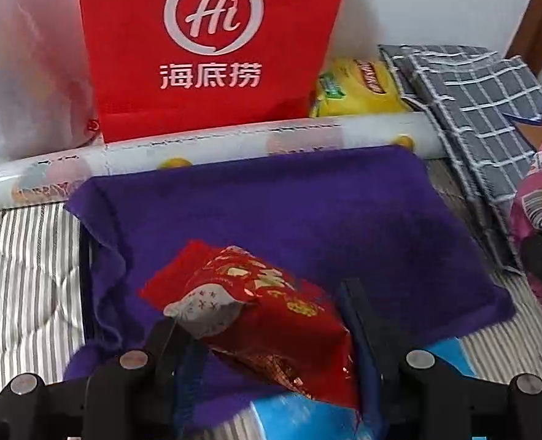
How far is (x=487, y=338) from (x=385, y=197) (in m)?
0.179

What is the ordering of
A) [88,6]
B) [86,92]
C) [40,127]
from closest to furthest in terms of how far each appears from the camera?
1. [88,6]
2. [40,127]
3. [86,92]

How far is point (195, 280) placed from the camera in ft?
0.349

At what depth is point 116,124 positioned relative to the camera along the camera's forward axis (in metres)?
0.352

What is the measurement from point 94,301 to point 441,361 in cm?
24.3

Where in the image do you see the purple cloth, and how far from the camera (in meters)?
[313,208], 0.361 meters

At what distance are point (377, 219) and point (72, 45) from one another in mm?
379

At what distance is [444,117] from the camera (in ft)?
1.245

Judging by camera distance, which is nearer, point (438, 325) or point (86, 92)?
point (438, 325)

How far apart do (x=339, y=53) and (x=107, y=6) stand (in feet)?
1.095

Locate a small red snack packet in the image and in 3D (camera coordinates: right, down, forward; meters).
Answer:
(264, 319), at (-0.002, 0.026, 0.095)

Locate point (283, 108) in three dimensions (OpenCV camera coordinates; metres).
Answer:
(0.013, -0.117, 0.384)

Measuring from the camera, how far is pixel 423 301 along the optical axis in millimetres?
314

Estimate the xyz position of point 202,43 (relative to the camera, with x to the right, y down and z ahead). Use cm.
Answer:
(-6.1, -15.4, 30.3)

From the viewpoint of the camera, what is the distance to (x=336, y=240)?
13.53 inches

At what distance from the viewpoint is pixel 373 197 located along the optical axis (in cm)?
37.9

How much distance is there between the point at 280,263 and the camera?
1.054ft

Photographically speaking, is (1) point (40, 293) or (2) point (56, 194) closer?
(1) point (40, 293)

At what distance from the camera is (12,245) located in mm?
293
